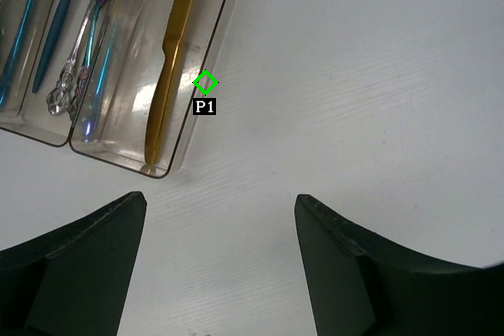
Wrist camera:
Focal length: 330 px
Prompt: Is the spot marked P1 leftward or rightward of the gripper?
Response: Left.

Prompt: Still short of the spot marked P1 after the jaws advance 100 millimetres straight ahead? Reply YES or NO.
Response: YES.

